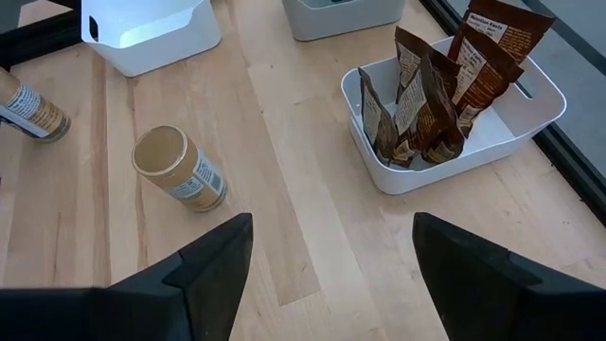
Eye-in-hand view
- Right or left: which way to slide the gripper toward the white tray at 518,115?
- right
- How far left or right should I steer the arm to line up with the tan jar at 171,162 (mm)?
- 141 mm to the left
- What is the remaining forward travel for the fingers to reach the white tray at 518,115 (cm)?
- 25.4 cm
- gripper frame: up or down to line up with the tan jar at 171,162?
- down
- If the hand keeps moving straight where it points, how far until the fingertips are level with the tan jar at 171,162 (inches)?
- 7.4 in
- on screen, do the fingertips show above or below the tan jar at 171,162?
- below
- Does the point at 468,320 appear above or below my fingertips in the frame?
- below
